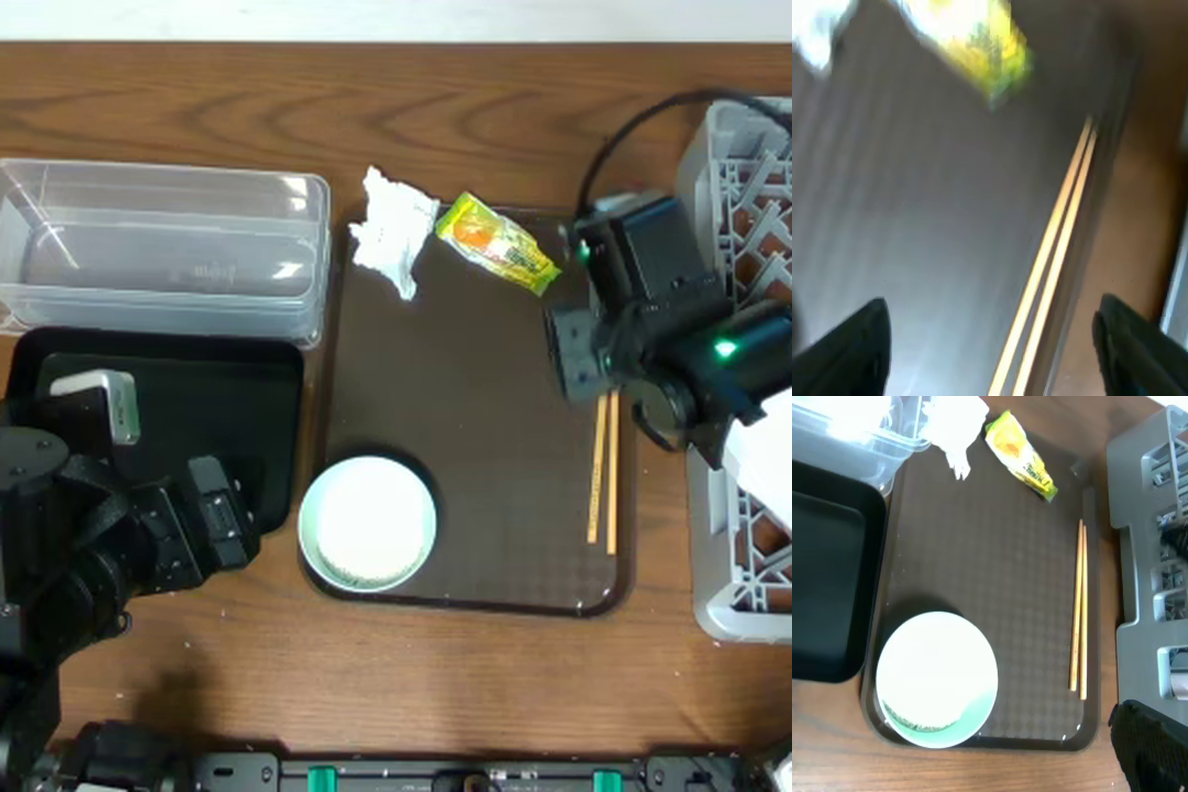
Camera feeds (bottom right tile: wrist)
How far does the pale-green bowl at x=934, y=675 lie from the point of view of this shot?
Maybe 35.5 centimetres.
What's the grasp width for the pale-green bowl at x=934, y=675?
About 11.5 centimetres, judging by the image.
